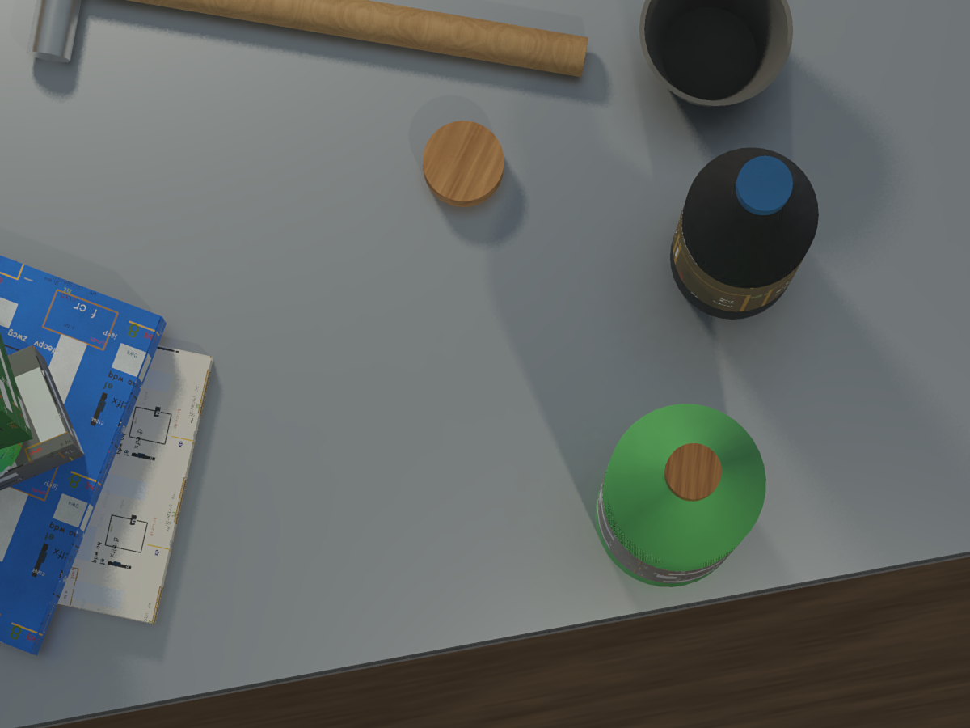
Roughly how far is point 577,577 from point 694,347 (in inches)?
6.17

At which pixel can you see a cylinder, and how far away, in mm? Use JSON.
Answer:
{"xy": [463, 163], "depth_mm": 2632}

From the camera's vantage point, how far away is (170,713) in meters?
3.29

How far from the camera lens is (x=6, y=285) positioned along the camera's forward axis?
2595 millimetres

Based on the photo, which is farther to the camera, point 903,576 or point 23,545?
point 903,576

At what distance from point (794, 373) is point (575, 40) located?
0.793 ft

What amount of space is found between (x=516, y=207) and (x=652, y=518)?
0.34 meters

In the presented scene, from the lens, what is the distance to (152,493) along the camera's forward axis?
2.62m

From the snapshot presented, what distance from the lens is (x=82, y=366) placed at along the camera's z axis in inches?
101.95

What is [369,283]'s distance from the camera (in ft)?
8.69

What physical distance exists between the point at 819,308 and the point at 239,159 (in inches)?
14.35

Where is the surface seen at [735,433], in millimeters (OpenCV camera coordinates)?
(138, 38, 2394)

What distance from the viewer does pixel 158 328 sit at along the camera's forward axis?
8.513ft

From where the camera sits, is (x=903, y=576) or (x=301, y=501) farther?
(x=903, y=576)

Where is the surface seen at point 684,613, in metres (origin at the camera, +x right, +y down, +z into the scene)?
(0.151, 0.189, 3.303)

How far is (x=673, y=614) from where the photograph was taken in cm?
330.3

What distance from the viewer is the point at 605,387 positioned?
264.3 cm

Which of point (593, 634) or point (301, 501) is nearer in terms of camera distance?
point (301, 501)
